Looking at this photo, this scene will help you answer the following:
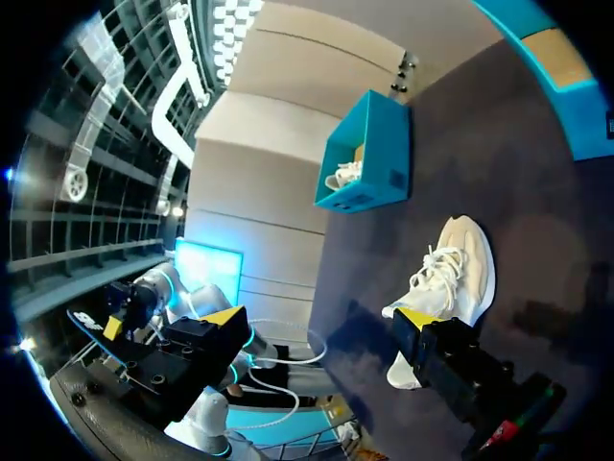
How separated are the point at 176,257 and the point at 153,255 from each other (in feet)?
19.509

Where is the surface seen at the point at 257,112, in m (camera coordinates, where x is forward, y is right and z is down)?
(1.637, -0.612, -1.202)

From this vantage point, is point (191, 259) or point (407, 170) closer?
point (407, 170)

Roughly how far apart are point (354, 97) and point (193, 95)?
222.85 inches

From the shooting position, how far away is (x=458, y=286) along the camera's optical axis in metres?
0.220

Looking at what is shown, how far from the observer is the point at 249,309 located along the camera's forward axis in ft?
6.679

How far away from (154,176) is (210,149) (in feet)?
17.958

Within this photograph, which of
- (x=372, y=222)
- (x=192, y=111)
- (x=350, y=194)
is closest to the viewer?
(x=350, y=194)

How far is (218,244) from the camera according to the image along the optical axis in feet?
6.043

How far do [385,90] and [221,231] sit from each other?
2.350 meters

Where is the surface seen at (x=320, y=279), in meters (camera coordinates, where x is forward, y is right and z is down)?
(0.952, 0.002, 0.208)

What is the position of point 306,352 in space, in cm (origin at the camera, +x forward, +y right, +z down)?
(116.0, -9.1, 75.8)

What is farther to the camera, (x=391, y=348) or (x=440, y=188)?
(x=391, y=348)

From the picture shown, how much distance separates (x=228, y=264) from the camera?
1600 millimetres

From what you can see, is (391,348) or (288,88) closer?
(391,348)

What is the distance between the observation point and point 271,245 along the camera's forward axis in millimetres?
1995

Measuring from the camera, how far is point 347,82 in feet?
5.457

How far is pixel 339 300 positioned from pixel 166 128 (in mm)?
6077

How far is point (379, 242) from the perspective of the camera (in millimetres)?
557

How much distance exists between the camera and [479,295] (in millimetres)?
209

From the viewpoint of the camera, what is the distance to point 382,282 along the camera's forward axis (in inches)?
19.93

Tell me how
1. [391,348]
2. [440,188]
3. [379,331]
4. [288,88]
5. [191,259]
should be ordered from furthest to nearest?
[288,88], [191,259], [379,331], [391,348], [440,188]

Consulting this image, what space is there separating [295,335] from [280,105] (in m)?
2.514
